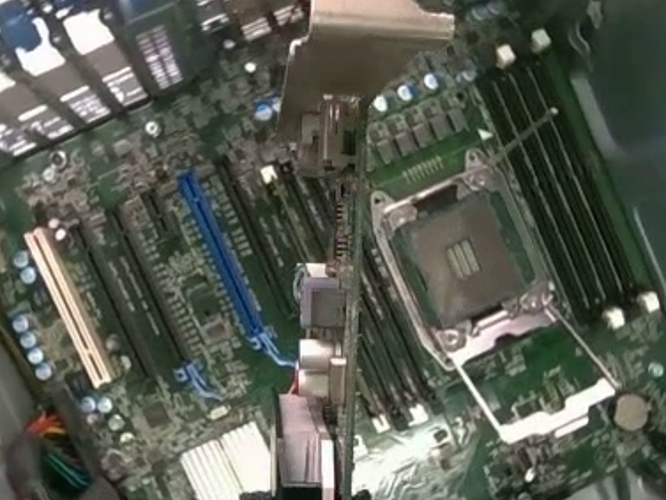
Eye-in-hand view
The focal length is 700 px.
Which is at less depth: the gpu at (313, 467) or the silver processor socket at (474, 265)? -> gpu
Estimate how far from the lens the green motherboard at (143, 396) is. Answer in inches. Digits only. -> 14.1
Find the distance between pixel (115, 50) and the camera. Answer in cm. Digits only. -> 27.7
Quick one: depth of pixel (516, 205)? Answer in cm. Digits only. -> 38.5
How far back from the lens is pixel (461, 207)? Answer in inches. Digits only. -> 14.9
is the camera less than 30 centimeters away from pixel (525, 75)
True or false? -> false
